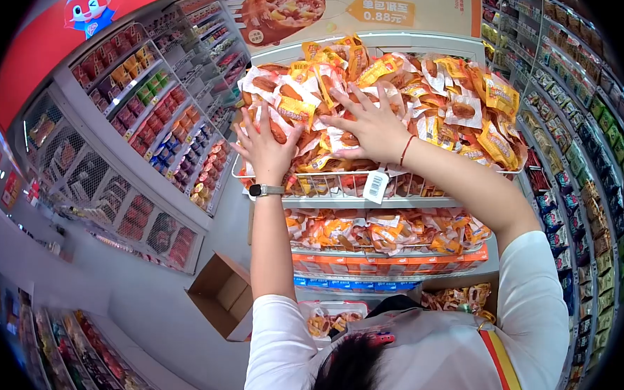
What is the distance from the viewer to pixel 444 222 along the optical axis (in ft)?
1.85

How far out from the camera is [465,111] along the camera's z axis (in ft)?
1.02

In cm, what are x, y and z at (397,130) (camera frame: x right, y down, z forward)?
(14.2, -10.7, 33.0)

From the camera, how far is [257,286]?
0.38 meters

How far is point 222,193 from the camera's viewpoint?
2189mm

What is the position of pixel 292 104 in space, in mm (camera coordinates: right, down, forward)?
(-36, -176, 393)

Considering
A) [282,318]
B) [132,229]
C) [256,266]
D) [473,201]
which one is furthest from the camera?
[132,229]

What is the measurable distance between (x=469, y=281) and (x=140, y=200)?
214.0 cm

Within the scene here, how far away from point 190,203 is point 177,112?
2.843ft

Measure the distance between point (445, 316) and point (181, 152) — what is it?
2129mm

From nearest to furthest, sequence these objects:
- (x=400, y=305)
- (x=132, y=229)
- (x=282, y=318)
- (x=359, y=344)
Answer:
(x=359, y=344) → (x=282, y=318) → (x=400, y=305) → (x=132, y=229)

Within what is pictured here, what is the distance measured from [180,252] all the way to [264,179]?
179.4 centimetres

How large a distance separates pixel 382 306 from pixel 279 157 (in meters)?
0.53

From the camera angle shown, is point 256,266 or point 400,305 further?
point 400,305

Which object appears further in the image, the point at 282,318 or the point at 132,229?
the point at 132,229

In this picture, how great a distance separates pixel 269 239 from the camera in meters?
0.39

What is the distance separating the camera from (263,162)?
0.40 m

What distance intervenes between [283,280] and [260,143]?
26.8 centimetres

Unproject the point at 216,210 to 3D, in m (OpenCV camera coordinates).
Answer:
(-0.988, 0.162, 2.079)

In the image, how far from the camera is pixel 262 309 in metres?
0.33

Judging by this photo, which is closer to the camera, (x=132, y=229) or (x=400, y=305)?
(x=400, y=305)

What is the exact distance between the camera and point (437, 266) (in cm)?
77.0

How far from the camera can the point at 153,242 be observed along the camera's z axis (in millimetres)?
1375
